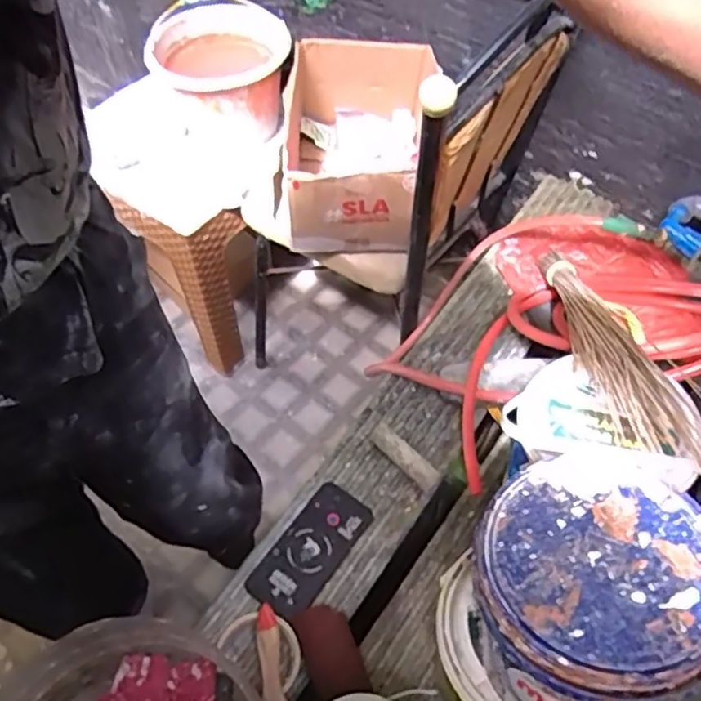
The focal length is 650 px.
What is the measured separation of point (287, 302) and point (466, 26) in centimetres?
80.6

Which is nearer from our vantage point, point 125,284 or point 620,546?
point 620,546

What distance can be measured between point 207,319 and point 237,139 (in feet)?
1.278

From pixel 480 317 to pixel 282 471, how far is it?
25.04 inches

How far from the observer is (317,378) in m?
1.556

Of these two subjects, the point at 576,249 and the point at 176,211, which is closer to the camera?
the point at 576,249

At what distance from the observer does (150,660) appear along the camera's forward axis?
603 millimetres

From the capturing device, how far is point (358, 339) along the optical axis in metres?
1.619

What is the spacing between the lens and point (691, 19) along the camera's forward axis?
17.0cm

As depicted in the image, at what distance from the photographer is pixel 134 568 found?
1.149 meters

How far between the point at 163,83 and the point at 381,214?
546 mm

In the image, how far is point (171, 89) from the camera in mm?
1267

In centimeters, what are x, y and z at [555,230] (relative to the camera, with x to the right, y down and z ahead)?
(33.5, -19.6, 106.0)

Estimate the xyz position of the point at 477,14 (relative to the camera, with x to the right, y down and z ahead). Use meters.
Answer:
(0.207, -0.547, 1.053)

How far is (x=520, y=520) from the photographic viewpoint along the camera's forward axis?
43.7cm

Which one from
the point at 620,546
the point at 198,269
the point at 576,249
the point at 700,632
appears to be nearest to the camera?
the point at 700,632

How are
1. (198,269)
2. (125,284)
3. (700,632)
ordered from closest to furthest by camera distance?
(700,632) < (125,284) < (198,269)

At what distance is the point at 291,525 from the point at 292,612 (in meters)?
0.104

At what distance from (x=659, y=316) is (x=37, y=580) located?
36.14 inches

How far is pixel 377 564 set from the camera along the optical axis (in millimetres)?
791

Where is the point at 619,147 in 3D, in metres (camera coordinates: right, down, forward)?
(0.441, -0.333, 1.061)

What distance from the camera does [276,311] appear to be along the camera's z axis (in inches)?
64.69

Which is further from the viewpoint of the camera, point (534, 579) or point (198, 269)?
point (198, 269)
